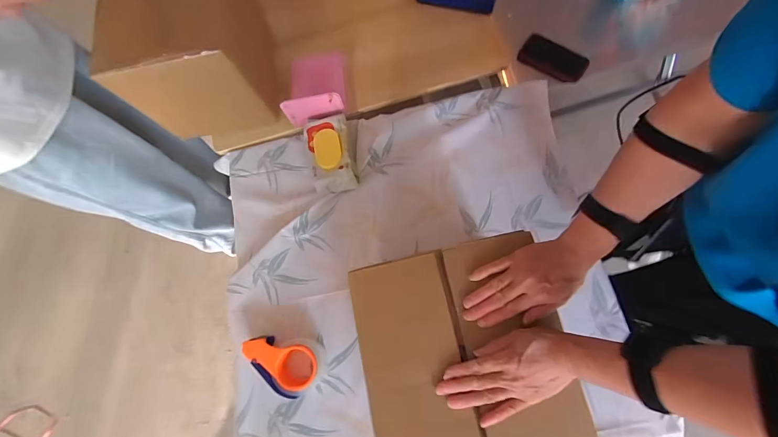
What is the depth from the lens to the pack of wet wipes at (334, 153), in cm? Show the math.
Edges: (323, 118), (337, 192)
Actual size parallel to the image plane ≈ 17.8 cm
Apparent size = √((337 - 323)² + (192 - 118)²) = 75 px
Focal length ≈ 350 px
Depth = focal length × actual size / apparent size = 350 × 17.8 / 75 = 83.1 cm
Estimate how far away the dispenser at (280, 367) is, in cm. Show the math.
Edges: (248, 339), (300, 395)
Actual size parallel to the image plane ≈ 15.2 cm
Apparent size = √((300 - 248)² + (395 - 339)²) = 76 px
Depth = focal length × actual size / apparent size = 350 × 15.2 / 76 = 70.0 cm
